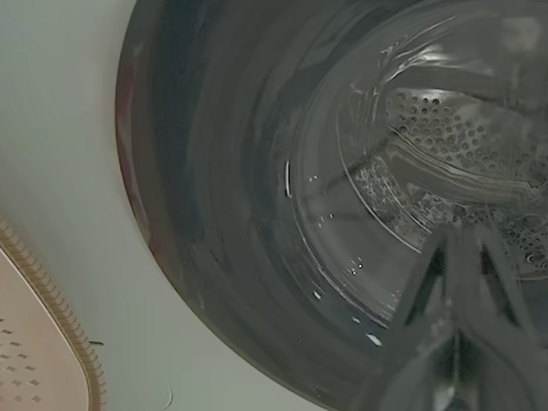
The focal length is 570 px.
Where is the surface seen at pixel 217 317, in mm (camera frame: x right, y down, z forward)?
(-41, 87, 466)

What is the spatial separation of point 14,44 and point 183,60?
0.386 ft

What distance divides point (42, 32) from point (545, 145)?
0.319 metres

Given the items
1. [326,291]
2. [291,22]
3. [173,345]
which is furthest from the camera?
[173,345]

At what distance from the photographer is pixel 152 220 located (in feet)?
1.360

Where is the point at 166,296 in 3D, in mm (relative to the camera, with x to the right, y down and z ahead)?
(-82, 74, 499)

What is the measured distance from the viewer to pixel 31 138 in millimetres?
441

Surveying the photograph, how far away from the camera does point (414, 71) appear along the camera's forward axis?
35.5cm

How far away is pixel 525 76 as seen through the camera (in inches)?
12.95

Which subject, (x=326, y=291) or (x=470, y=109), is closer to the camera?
(x=470, y=109)

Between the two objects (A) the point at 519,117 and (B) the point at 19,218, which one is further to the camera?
(B) the point at 19,218

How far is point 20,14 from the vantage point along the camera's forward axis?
386 millimetres

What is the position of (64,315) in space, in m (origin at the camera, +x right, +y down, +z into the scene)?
(-0.145, 0.080, 0.465)

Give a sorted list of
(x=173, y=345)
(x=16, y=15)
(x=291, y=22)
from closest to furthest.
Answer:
(x=291, y=22)
(x=16, y=15)
(x=173, y=345)

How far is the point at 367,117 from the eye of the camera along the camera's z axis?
38.3cm

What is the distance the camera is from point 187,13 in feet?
1.078

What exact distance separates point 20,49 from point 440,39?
25.5cm

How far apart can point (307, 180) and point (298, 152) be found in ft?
0.080

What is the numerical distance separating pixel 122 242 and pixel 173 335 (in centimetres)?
10.5

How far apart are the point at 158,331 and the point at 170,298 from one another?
0.052m

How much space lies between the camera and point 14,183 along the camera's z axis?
0.473 meters

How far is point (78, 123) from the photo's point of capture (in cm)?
41.8

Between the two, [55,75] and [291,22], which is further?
[55,75]
